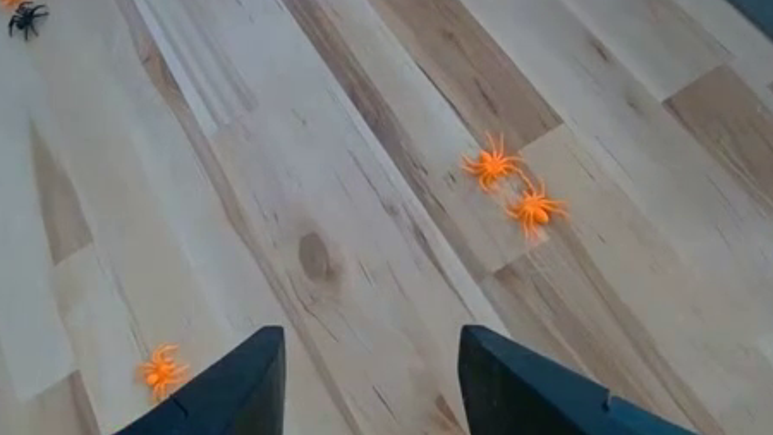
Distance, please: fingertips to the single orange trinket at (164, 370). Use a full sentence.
The Euclidean distance from the gripper fingertips to the single orange trinket at (164, 370) is 23.5 cm.
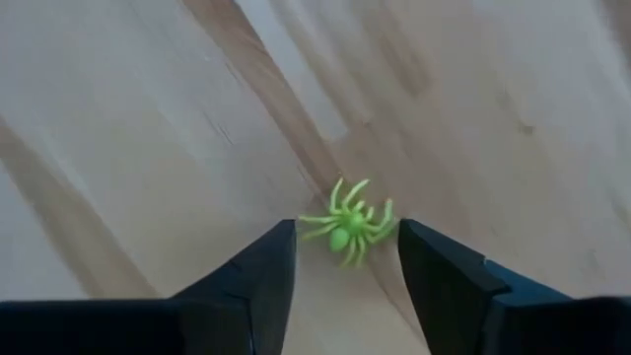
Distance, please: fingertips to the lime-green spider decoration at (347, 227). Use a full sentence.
The Euclidean distance from the gripper fingertips to the lime-green spider decoration at (347, 227) is 0.4 cm.
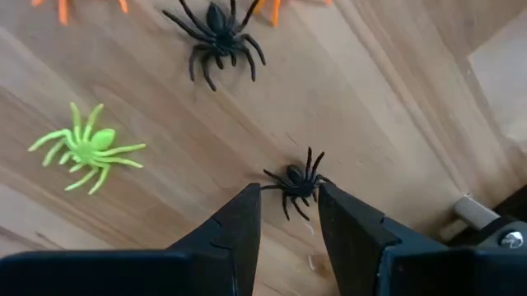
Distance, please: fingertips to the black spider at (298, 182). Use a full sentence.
The Euclidean distance from the gripper fingertips to the black spider at (298, 182) is 0.9 cm.
